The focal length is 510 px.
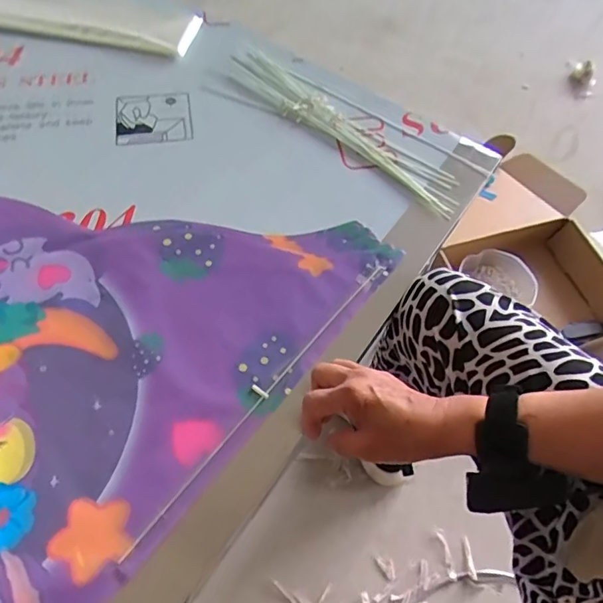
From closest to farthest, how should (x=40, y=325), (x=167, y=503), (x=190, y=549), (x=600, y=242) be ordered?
(x=167, y=503), (x=40, y=325), (x=190, y=549), (x=600, y=242)

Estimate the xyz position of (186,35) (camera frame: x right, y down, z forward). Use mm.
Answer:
(-164, -379, 733)

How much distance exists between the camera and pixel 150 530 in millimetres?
409

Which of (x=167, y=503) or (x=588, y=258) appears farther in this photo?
(x=588, y=258)

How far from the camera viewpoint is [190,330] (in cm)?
49.8

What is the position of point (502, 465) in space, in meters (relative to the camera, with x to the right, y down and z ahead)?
(0.151, 0.123, 0.386)

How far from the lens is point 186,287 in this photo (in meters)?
0.52

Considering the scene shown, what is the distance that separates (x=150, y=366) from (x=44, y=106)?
403mm

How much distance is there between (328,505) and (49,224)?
60.1 centimetres

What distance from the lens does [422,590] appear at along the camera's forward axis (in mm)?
799

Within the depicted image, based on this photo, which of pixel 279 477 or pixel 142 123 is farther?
pixel 279 477

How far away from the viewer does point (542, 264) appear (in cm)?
111.2

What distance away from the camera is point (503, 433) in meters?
0.37

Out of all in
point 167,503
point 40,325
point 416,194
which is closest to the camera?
point 167,503

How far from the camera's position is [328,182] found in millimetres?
653

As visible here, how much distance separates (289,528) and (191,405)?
1.528ft

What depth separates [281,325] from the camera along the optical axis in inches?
20.31

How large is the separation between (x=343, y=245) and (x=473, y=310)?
0.16 metres

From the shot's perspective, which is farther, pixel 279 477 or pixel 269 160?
pixel 279 477

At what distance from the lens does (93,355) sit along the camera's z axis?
0.48 meters

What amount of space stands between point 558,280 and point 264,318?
2.858 feet

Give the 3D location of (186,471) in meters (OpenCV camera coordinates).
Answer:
(-0.098, 0.144, 0.435)

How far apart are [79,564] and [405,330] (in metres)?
0.35
